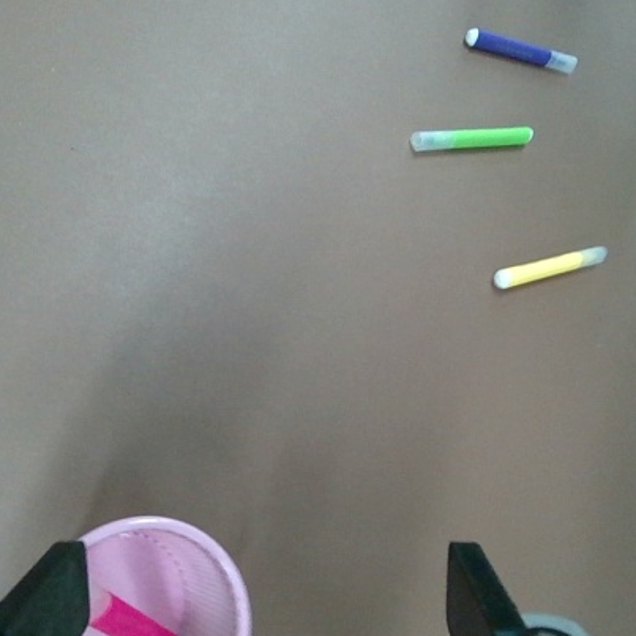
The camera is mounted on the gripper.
To get my fingers lined up with the marker near (134,628), which way and how far do I move sideways? Report lengths in centimeters. Round it. Format: JSON Positive means right.
Answer: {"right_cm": -7}
How far ahead of the fingertips, in the direction they point, is the marker near (134,628)? Report lengths in centimeters. Round it. Format: JSON
Answer: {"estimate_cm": 11}
